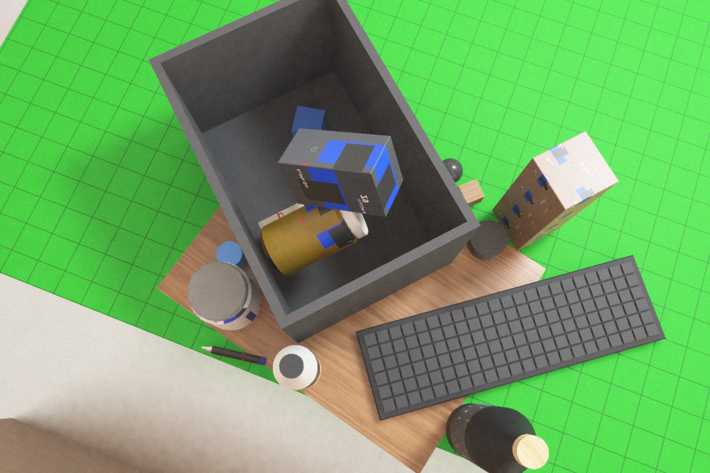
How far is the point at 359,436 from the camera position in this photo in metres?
1.494

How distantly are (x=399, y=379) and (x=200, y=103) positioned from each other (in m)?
0.493

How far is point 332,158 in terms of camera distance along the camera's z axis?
27.32 inches

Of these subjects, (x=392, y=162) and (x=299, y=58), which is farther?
(x=299, y=58)

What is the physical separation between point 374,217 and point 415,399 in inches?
10.91

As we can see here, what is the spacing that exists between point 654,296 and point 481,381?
11.74 inches

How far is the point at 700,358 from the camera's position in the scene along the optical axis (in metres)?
0.895

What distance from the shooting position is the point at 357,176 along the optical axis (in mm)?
675

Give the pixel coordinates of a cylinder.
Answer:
(231, 253)

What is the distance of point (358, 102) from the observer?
3.096ft

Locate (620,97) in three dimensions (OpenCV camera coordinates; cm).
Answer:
(43.3, -22.7, 99.6)

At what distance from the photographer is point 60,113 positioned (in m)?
0.986

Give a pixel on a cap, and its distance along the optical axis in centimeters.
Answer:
(488, 240), 90.5 centimeters

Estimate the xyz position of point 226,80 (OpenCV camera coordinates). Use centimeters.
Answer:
(-18.3, -22.4, 87.1)

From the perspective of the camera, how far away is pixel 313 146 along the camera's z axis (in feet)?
2.348

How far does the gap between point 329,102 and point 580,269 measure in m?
0.470

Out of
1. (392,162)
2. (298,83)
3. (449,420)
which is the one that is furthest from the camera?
(298,83)

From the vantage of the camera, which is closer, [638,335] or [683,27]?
[638,335]

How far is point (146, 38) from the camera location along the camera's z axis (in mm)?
1019
